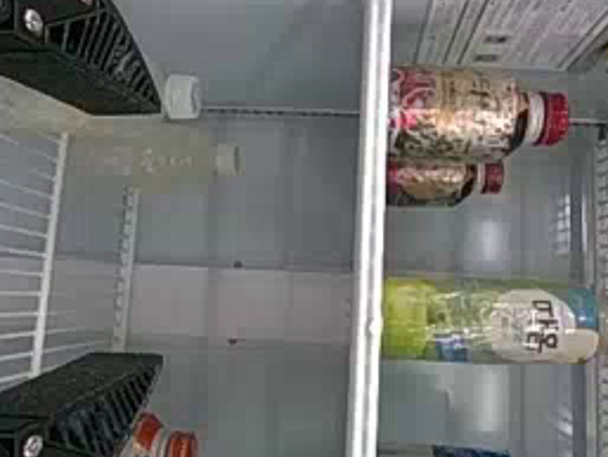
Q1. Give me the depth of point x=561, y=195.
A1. about 61.7cm

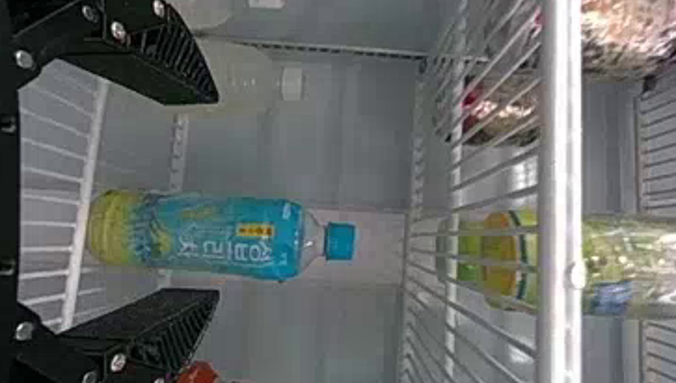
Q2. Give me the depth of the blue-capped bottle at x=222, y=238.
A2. about 30.8cm

